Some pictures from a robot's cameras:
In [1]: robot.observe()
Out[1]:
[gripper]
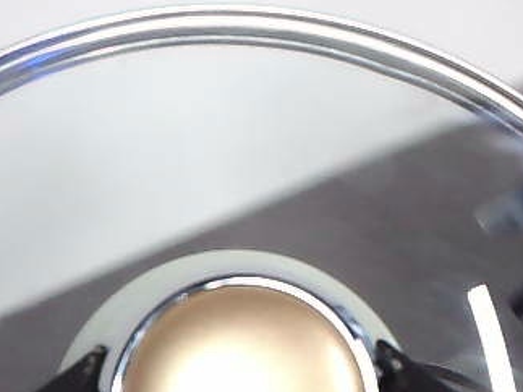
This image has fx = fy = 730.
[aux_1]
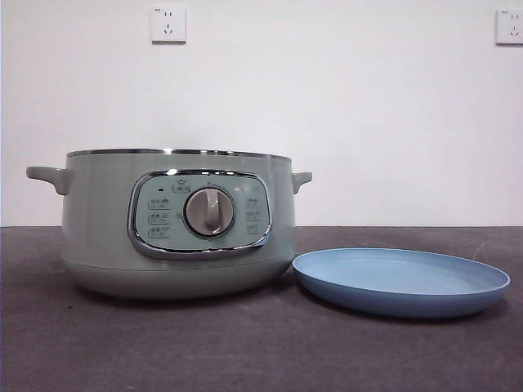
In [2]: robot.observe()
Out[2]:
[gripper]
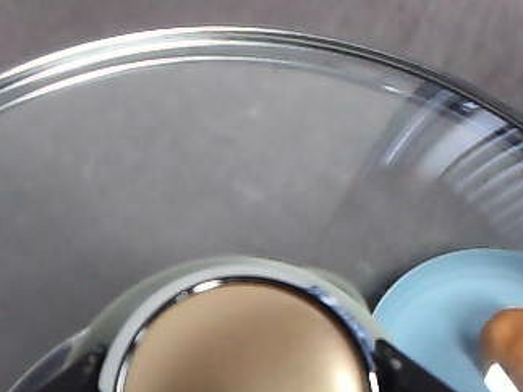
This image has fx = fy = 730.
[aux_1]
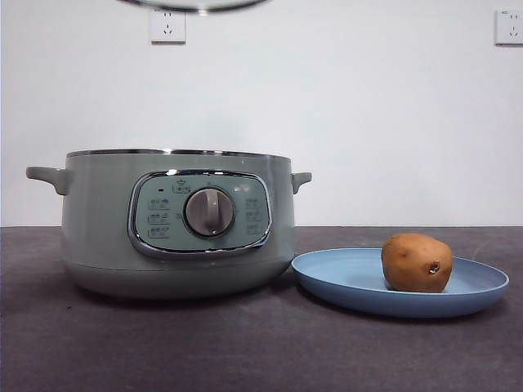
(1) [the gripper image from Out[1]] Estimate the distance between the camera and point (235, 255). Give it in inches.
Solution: 4.7in
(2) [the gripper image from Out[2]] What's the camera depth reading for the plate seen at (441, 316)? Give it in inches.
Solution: 21.1in
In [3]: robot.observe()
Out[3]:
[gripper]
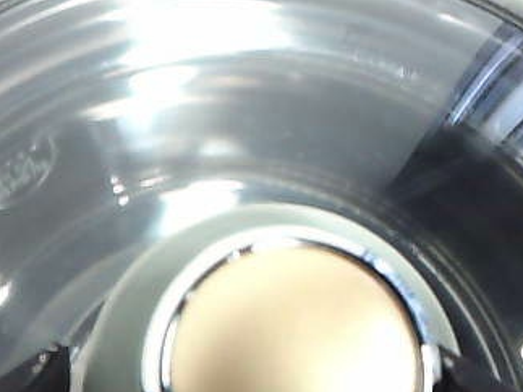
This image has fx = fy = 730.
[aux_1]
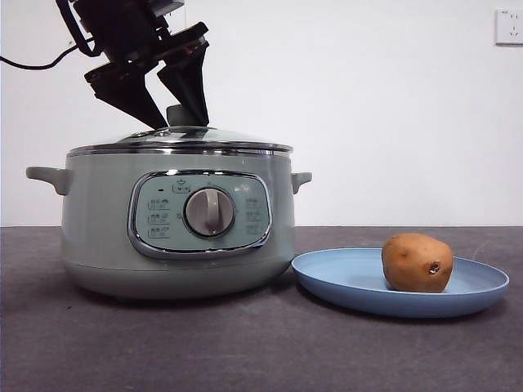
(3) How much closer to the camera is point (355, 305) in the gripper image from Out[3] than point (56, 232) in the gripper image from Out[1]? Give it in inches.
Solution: 24.2in
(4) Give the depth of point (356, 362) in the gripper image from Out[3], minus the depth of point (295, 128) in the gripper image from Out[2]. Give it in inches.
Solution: -20.9in
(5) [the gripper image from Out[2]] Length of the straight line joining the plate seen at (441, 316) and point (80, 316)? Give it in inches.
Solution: 10.3in
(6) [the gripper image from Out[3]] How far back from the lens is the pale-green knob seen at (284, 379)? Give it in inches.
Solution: 4.1in
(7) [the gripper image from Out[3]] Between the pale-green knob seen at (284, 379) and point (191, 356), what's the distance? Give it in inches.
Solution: 0.5in
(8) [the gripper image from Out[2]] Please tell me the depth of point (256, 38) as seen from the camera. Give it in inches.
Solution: 8.3in
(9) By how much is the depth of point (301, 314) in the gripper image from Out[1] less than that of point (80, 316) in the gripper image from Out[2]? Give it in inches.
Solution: 16.3in
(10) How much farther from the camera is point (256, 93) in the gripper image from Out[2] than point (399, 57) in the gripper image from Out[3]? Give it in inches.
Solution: 18.0in
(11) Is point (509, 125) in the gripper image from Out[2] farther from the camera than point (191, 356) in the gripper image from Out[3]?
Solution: yes
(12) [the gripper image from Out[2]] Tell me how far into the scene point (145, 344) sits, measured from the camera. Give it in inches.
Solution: 4.2in
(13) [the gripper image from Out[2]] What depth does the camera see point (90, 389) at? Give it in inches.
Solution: 4.3in
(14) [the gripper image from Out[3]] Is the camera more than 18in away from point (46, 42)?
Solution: no
